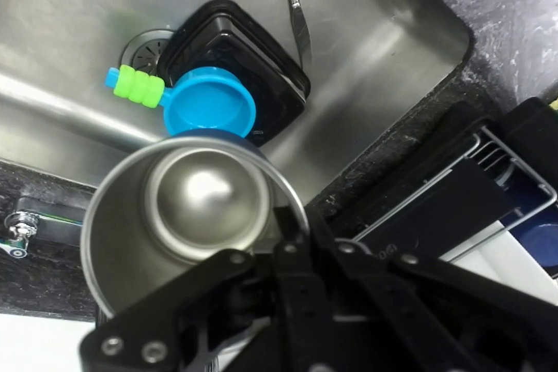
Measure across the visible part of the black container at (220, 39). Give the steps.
True size ≈ 21.3 cm
Edges: (181, 25), (288, 124)
Size in the image = sqrt((288 - 181)^2 + (124 - 25)^2) = 146 px
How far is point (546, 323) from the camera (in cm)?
9.2
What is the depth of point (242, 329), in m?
0.123
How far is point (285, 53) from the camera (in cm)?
52.0
